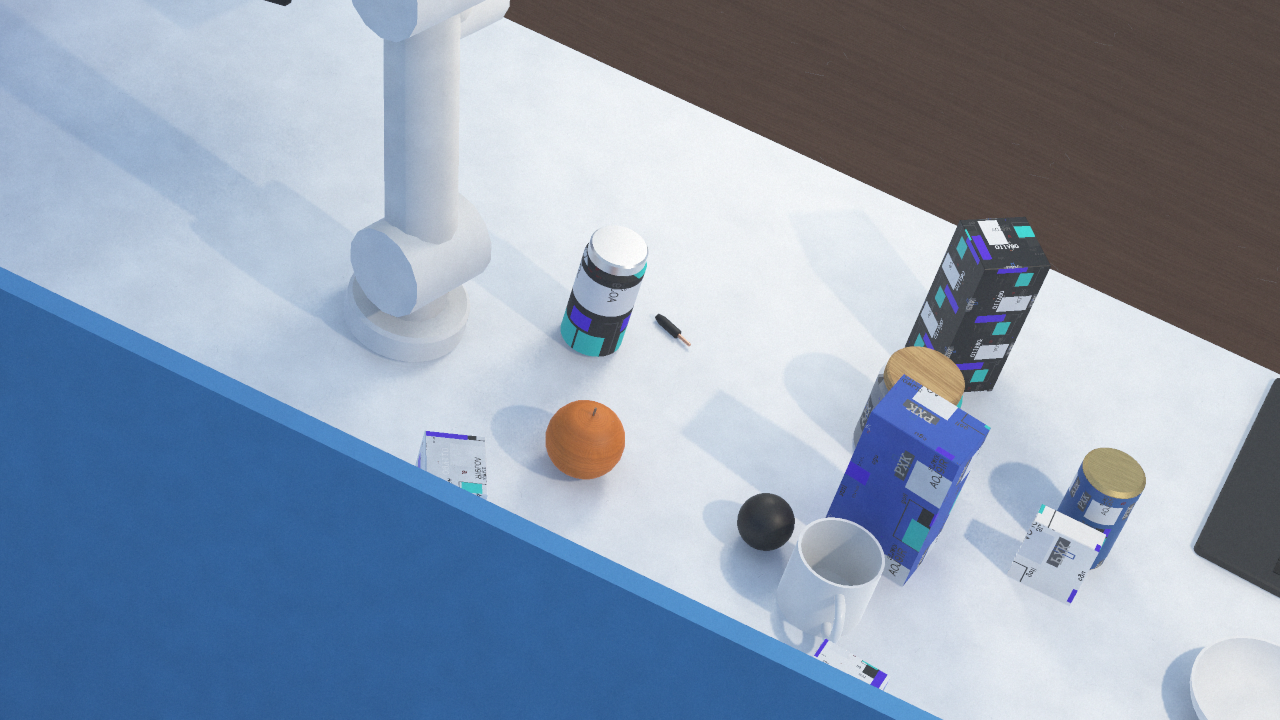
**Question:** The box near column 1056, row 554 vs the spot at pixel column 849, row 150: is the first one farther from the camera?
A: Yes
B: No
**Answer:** B

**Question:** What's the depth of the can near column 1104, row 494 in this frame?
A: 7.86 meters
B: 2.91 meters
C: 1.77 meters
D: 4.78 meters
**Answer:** B

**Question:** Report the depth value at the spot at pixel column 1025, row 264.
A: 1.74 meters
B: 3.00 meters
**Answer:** B

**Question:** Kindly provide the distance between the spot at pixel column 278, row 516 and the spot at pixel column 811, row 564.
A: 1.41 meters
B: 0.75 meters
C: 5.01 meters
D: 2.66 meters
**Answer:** B

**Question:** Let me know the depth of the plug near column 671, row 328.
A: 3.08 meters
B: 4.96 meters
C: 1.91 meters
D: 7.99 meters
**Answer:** A

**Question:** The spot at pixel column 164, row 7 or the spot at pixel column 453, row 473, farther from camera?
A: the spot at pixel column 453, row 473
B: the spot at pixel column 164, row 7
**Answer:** B

